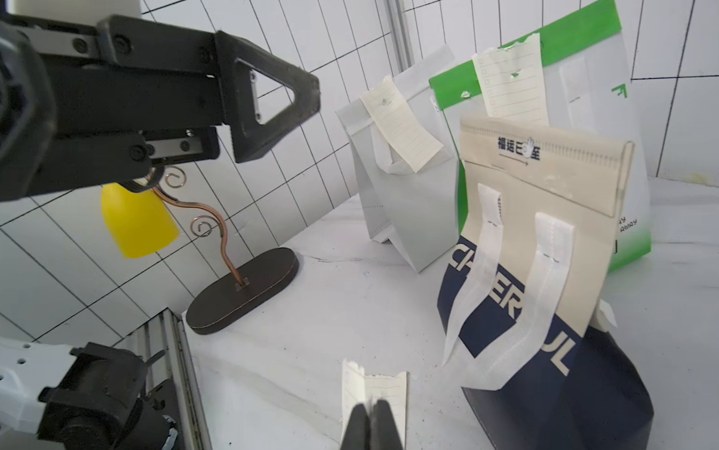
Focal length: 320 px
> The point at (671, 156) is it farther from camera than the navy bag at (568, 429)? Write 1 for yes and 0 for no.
1
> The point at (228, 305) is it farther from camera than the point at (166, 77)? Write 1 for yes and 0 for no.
1
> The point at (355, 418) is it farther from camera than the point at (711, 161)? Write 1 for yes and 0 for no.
0
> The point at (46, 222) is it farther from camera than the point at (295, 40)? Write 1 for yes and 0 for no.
0
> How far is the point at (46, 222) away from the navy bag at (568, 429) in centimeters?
72.2 cm
